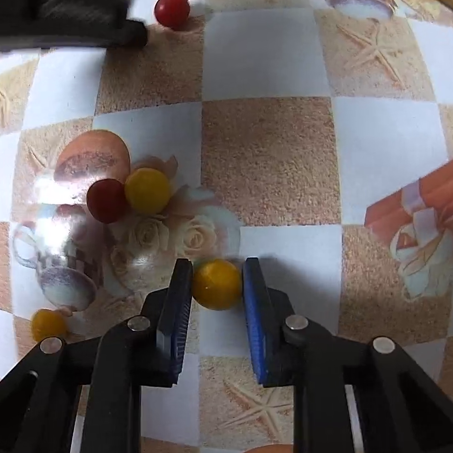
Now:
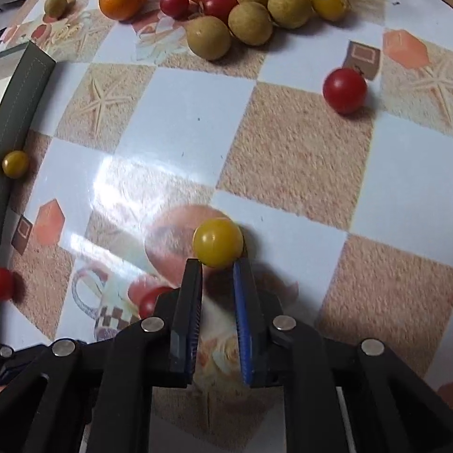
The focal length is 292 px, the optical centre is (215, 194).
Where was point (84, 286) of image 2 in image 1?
[21, 243]
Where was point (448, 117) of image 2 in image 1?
out of view
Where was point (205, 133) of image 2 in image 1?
[80, 83]
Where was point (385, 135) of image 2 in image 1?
[215, 27]
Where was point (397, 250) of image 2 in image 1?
[251, 99]
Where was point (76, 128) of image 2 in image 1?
out of view
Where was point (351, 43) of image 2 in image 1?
out of view
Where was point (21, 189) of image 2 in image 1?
out of view
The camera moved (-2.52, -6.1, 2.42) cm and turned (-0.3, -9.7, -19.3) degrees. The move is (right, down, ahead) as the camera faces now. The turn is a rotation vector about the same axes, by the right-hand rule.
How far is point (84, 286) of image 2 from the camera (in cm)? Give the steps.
Match in image 1: (21, 243)
Lens distortion: too large to triangulate
Depth by eye ≈ 15.1 cm
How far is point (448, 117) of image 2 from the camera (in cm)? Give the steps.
Match in image 1: out of view, so can't triangulate
Depth by eye ≈ 11.3 cm
